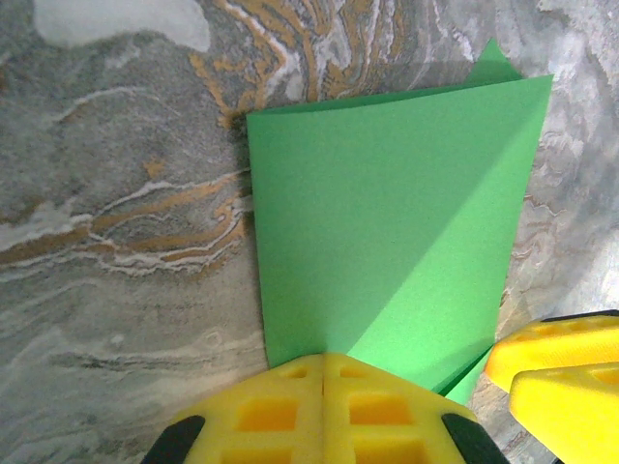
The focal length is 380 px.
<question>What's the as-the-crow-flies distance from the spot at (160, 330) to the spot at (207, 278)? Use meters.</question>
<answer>I'd say 0.012 m.</answer>
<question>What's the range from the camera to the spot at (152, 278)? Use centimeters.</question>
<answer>Its depth is about 6.2 cm.</answer>
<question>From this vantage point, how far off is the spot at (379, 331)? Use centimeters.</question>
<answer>10.2 cm.</answer>
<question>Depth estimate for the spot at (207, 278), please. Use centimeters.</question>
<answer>6.8 cm or so.</answer>
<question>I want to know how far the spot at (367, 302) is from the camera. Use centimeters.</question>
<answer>9.5 cm, roughly.</answer>
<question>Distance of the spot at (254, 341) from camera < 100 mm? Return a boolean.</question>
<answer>True</answer>
